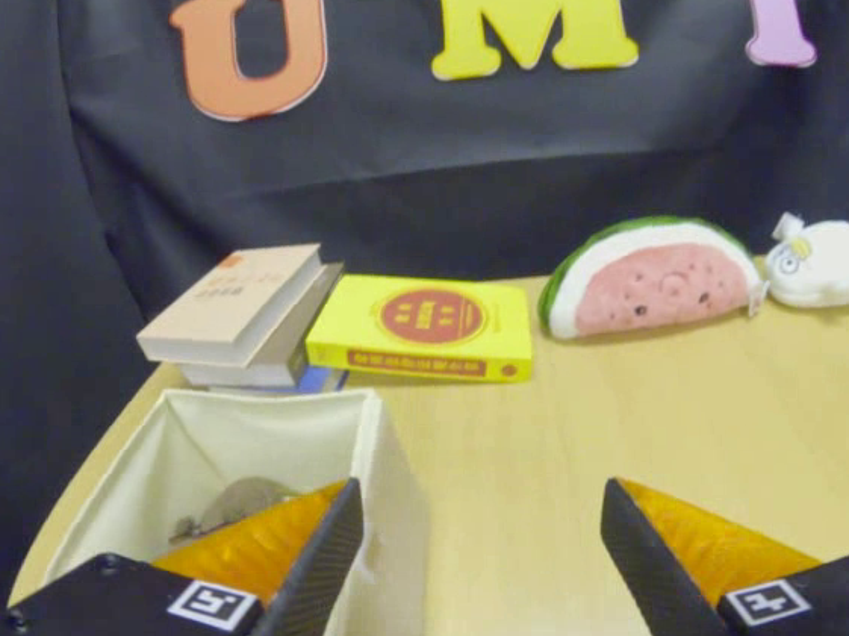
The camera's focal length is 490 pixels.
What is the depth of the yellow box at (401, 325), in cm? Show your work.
Actual size ≈ 26.1 cm
Opposite edges: (316, 320), (531, 335)
Size in pixels = √((531 − 316)² + (335 − 320)²) = 216 px
Depth = focal length × actual size / size in pixels = 490 × 26.1 / 216 = 59.2 cm
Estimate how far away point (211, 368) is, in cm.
48.9
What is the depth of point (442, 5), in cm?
70.5
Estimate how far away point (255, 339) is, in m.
0.513
